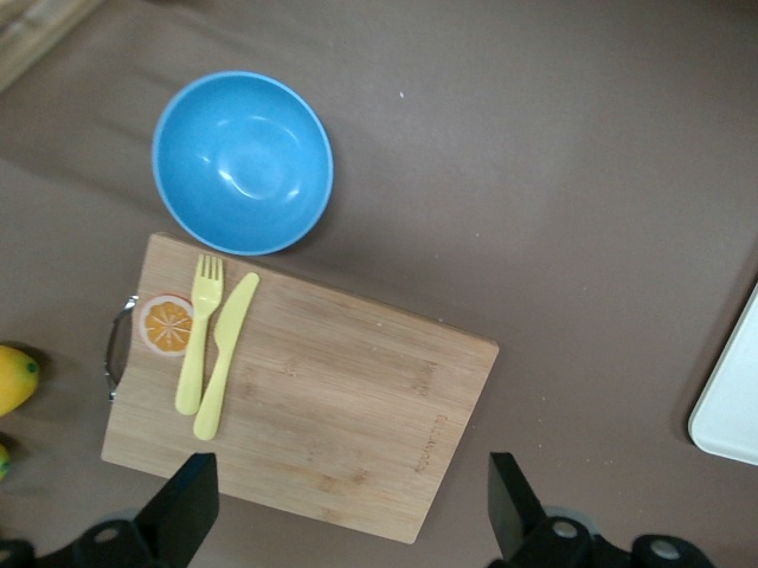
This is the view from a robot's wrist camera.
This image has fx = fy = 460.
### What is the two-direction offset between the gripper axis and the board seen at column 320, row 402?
Move the gripper 50 mm left and 71 mm down.

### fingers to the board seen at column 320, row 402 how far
My estimate: 283 mm.

